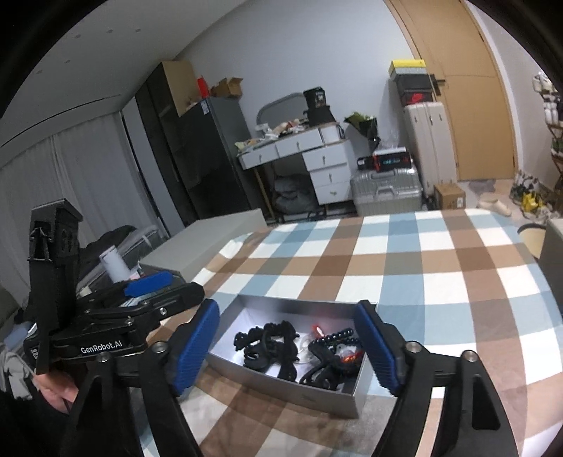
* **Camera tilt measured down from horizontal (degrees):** 20
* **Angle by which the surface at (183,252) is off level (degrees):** 2
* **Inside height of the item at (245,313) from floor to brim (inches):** 2.5
